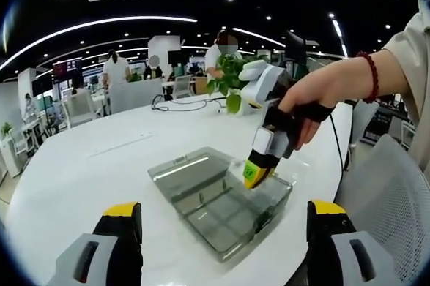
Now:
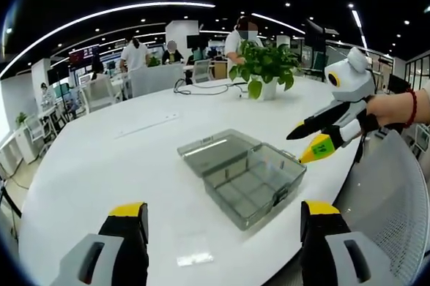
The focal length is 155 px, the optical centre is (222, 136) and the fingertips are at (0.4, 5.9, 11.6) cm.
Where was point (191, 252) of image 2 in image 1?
[165, 285]
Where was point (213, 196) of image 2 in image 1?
[185, 224]
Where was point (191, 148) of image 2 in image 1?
[163, 170]
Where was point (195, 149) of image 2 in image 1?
[168, 170]
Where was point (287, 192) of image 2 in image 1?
[271, 216]
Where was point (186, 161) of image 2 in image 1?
[156, 184]
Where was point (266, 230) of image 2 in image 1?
[248, 260]
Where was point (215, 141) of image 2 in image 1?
[189, 161]
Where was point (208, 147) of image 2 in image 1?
[181, 168]
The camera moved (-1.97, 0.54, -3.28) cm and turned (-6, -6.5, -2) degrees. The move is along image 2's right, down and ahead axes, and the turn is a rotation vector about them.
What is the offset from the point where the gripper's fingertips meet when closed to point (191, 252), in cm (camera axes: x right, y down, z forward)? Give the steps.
Same point in image 1: (165, 285)
Lens distortion: too large to triangulate
Depth by eye ~ 16.9 cm
Right of the camera ~ -4.4 cm
Down from the camera ~ 16.5 cm
Offset = (right, down, depth) - fingertips = (-4.4, 16.5, 16.9) - (0.4, 5.9, 11.6) = (-4.8, 10.6, 5.3) cm
Between the fingers? no
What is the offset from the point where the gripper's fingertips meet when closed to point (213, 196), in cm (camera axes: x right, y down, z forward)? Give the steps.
Same point in image 1: (185, 224)
Lens distortion: too large to triangulate
Depth by eye ~ 24.0 cm
Right of the camera ~ -1.5 cm
Down from the camera ~ 9.9 cm
Offset = (right, down, depth) - fingertips = (-1.5, 9.9, 24.0) - (0.4, 5.9, 11.6) = (-1.9, 4.0, 12.4) cm
Between the fingers? no
